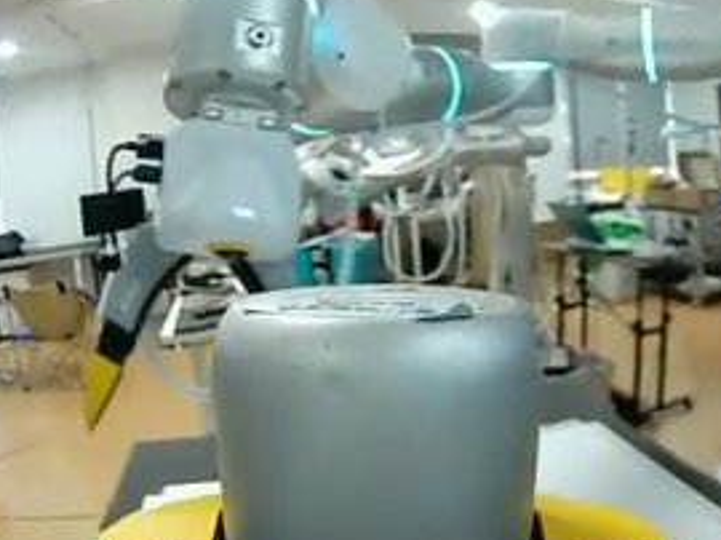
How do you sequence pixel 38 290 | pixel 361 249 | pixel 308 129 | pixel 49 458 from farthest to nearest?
1. pixel 38 290
2. pixel 49 458
3. pixel 361 249
4. pixel 308 129

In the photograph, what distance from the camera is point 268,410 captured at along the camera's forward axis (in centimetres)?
7.3

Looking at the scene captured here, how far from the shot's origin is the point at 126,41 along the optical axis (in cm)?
433.3

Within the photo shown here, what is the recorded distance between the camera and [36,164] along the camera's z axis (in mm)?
4576

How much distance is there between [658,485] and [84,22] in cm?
451.3

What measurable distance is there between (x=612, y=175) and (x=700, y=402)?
2869mm

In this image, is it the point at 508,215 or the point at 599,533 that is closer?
the point at 599,533

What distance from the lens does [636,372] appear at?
2156mm

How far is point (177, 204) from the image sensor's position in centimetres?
29.6

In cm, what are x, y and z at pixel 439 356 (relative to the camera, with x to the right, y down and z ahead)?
(1.0, 1.1, 7.0)

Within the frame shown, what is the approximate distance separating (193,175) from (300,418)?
0.834 feet

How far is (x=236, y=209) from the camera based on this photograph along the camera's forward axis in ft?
0.975

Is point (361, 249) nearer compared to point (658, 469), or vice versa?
point (658, 469)

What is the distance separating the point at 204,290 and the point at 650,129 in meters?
4.412

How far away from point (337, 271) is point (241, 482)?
158.6cm

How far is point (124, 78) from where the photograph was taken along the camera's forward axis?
4.658 m

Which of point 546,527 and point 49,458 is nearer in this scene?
point 546,527

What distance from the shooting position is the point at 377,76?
426mm

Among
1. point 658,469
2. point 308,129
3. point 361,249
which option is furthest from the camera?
point 361,249

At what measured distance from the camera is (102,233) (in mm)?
4373

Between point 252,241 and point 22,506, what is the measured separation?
2291mm

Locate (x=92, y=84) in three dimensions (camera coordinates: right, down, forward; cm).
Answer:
(-248.9, -168.6, 459.7)

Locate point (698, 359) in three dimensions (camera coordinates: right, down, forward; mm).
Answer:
(1899, 518, 2763)
